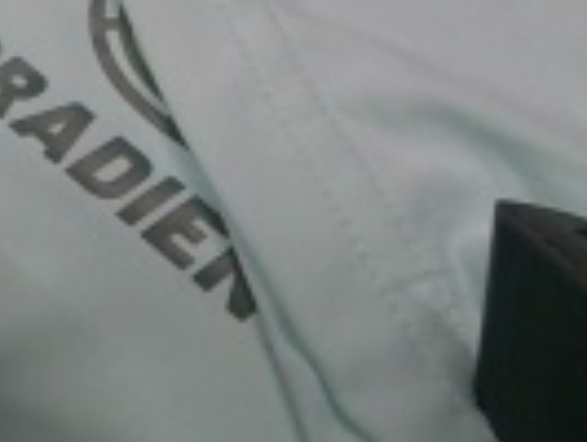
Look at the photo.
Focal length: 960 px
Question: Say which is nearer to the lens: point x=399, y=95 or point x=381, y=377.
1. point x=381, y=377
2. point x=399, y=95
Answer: 1

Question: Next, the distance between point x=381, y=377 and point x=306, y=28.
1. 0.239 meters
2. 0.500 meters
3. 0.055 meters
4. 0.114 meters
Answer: 3

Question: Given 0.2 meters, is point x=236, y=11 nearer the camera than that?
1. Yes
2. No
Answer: 1

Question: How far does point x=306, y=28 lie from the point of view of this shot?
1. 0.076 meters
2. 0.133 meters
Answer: 2

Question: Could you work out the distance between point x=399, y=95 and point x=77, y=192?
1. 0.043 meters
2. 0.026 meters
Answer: 1

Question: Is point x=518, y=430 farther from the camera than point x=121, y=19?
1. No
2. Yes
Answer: 1

